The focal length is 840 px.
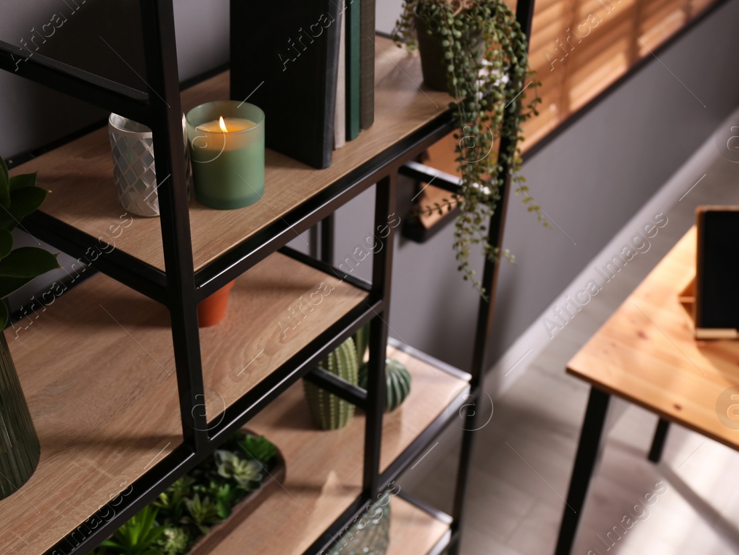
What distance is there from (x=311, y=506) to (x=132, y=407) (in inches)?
21.6

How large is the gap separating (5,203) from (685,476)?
240cm

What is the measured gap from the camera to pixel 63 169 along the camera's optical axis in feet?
3.44

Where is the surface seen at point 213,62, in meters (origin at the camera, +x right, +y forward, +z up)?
(-0.25, 1.35, 0.35)

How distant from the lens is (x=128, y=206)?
96cm

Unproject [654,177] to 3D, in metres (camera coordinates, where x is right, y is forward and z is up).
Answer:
(1.22, 3.64, 0.43)

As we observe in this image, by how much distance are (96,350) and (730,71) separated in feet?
12.4

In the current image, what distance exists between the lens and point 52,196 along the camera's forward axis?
0.99 metres

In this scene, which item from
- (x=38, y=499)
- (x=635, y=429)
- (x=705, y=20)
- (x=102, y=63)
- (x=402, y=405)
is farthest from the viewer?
(x=705, y=20)

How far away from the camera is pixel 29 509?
90cm

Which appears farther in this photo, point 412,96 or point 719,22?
point 719,22

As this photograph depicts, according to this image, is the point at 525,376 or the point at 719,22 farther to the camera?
the point at 719,22

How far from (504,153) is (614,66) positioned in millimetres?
1507

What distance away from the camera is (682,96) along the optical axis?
11.7 ft

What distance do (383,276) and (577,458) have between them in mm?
1000

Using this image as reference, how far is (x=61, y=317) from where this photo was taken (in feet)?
3.82

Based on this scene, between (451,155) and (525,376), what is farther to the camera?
(525,376)

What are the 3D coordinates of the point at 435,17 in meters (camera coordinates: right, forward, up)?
(0.10, 1.27, 0.39)

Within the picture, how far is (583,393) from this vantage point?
115 inches

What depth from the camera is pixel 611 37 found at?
2666mm

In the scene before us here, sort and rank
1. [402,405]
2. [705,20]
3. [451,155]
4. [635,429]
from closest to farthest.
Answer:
[402,405] → [451,155] → [635,429] → [705,20]

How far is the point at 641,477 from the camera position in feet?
8.65

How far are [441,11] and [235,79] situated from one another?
1.16ft
